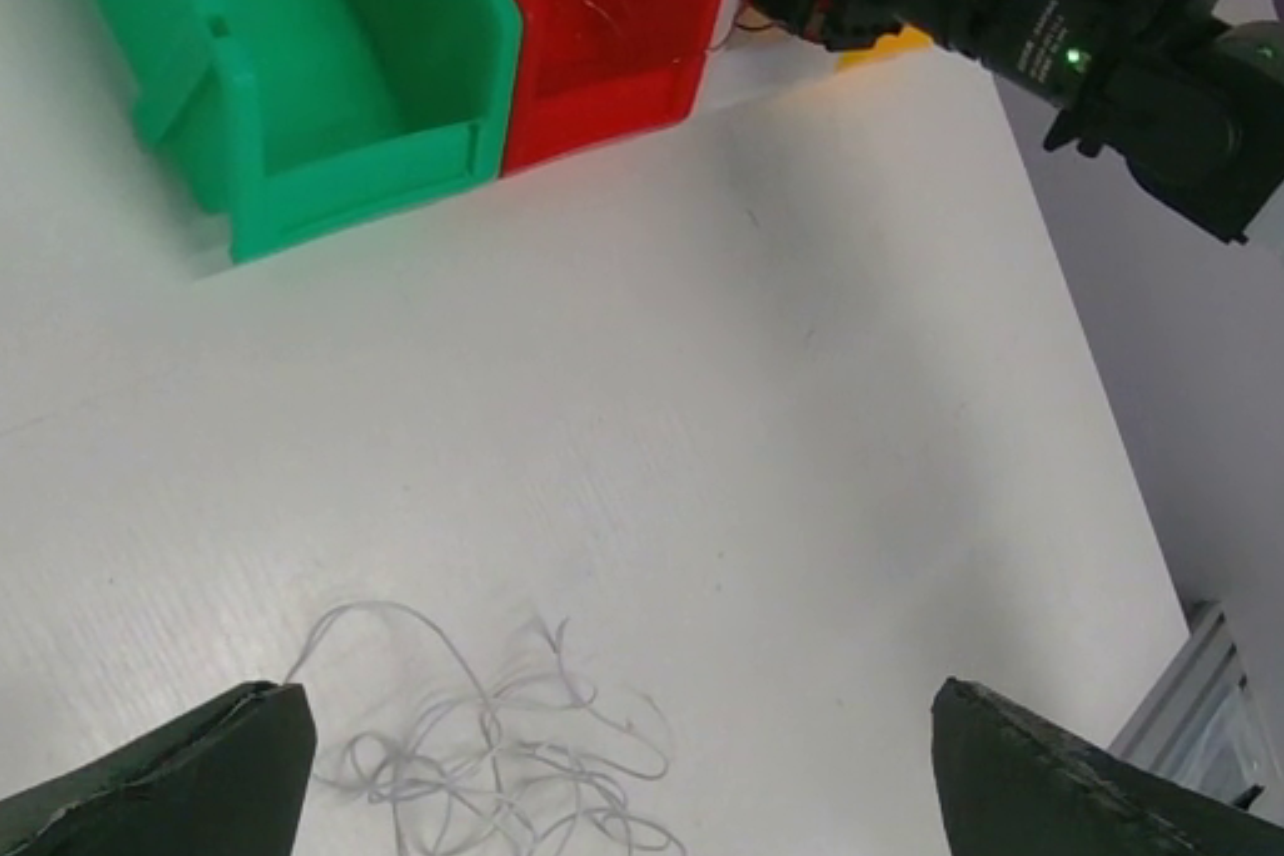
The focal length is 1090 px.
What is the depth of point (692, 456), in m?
0.514
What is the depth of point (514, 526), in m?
0.449
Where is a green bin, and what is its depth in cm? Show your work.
Position in the image: (321, 68)
Endpoints: (136, 112), (509, 112)
Span in the image = 509 - 136 = 373 px
Actual span ≈ 13.1 cm
Distance = focal length × actual span / span in the image = 1090 × 13.1 / 373 = 38.3 cm
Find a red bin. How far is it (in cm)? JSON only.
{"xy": [616, 13], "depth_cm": 48.7}
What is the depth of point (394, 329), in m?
0.424
